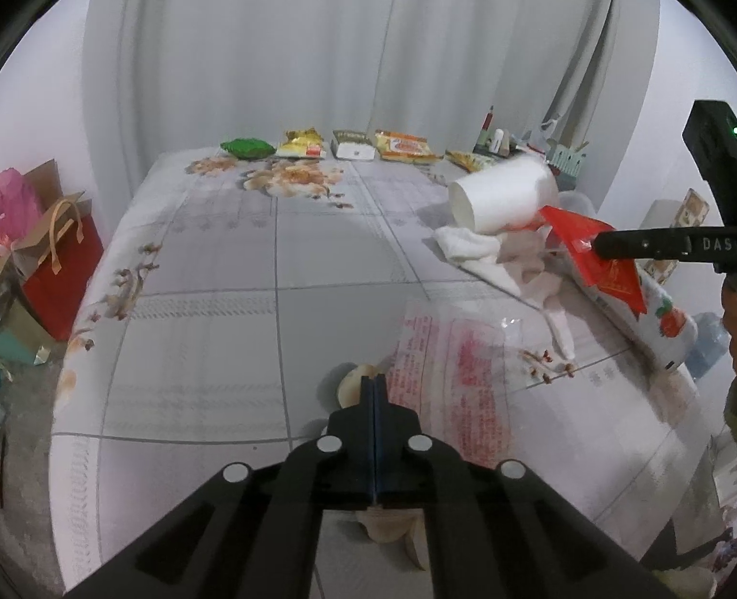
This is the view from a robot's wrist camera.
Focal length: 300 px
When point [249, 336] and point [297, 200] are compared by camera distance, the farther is point [297, 200].
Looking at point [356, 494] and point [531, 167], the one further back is point [531, 167].
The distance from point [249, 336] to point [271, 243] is 9.1 centimeters.
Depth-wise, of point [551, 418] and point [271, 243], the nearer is point [551, 418].
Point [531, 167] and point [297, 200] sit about 22.1 centimeters from each other.
